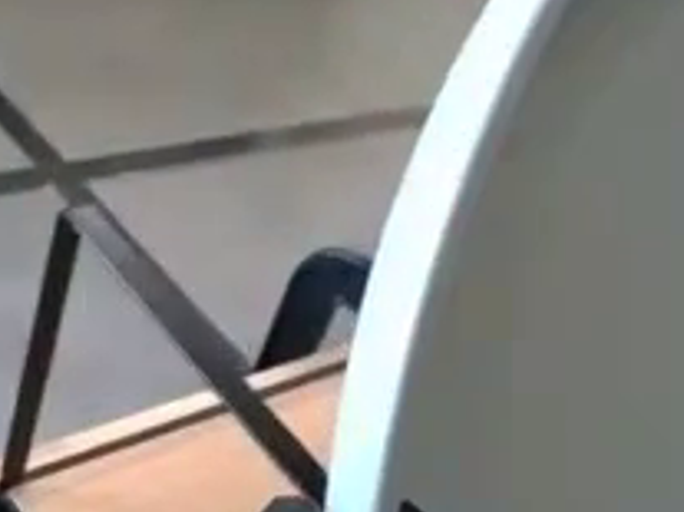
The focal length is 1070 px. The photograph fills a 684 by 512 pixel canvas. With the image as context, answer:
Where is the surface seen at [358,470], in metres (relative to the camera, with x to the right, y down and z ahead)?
(0.001, 0.019, 0.092)

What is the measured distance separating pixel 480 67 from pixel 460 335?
30 millimetres

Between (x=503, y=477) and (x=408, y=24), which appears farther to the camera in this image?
(x=408, y=24)

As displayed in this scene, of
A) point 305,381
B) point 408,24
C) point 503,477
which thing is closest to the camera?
point 503,477

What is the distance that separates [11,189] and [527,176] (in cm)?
222.8

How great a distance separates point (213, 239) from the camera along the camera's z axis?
7.605ft

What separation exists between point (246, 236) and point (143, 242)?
0.809 ft

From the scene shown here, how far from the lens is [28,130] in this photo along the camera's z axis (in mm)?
2424

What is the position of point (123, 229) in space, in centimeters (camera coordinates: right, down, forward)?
(-46.2, -5.4, 224.1)

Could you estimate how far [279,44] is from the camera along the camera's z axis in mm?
3285

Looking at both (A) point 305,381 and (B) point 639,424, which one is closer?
(B) point 639,424

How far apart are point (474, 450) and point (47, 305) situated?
0.875ft

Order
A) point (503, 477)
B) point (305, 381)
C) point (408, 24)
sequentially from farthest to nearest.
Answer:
point (408, 24) → point (305, 381) → point (503, 477)

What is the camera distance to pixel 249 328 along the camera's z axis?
2096 millimetres

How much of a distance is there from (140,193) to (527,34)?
2330mm

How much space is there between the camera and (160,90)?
2812 millimetres

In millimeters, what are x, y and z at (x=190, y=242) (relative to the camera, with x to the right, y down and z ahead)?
(-329, -26, 2288)

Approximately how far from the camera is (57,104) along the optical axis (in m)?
2.591

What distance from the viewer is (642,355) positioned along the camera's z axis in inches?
5.46

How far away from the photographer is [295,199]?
2581 mm

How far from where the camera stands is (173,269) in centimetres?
218.3

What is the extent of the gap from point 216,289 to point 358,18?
1.729m
